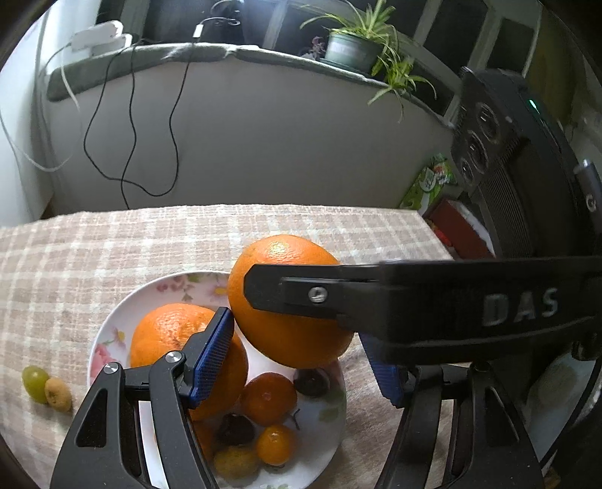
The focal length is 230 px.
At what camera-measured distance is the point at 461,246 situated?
673 millimetres

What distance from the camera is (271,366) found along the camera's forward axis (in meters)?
0.157

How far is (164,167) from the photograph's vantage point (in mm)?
446

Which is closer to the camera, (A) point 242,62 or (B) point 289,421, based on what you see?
(B) point 289,421

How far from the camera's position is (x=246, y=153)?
506 mm

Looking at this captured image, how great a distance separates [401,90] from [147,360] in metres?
0.559

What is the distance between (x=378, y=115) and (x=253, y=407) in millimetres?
661

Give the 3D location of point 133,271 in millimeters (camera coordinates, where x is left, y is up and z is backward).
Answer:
(157, -21, -181)

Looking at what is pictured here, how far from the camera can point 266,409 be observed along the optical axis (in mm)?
113

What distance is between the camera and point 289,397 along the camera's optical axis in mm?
121

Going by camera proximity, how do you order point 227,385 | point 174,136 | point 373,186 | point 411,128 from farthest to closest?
point 373,186, point 411,128, point 174,136, point 227,385

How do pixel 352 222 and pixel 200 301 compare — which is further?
pixel 352 222

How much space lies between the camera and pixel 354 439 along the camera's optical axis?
5.28 inches

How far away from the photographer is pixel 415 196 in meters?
0.785

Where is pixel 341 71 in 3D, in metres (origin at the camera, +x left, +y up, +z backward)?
(-0.102, 0.408, -0.404)

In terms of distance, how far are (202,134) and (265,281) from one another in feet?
1.552

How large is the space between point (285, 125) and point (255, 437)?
0.550 m
